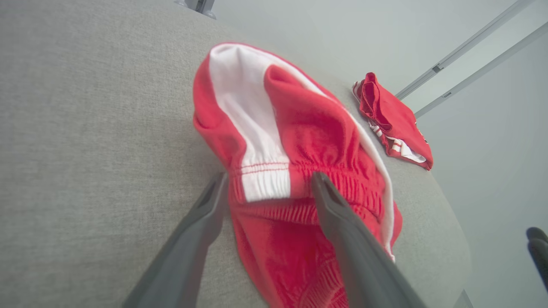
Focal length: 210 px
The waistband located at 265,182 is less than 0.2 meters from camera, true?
Yes
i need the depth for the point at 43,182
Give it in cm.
10.0 centimeters
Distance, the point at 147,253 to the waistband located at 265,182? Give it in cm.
7.6 centimeters
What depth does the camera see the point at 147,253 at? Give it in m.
0.111 meters
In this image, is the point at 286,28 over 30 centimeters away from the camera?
Yes
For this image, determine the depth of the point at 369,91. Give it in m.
0.394 meters
